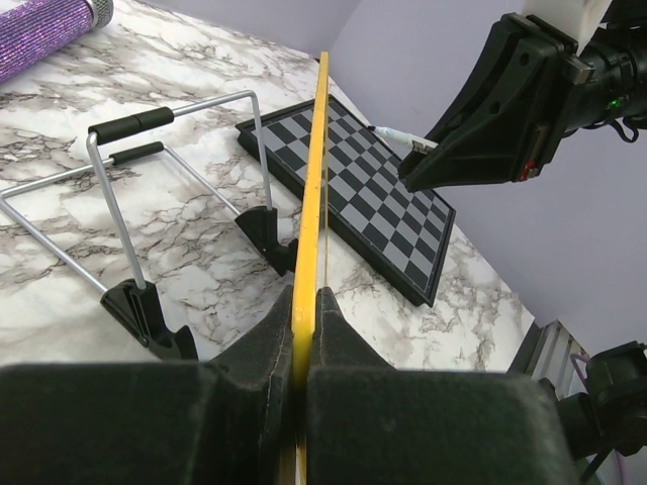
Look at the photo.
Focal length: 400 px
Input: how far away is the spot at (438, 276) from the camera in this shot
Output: Approximately 53.2 cm.
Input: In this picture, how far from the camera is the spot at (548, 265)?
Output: 71.8 cm.
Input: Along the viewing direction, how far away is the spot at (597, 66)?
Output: Roughly 25.9 cm from the viewpoint.
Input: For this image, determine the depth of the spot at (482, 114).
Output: Looks like 26.8 cm.
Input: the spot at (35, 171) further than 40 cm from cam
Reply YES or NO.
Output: NO.
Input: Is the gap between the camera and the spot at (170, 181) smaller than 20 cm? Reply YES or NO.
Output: NO.
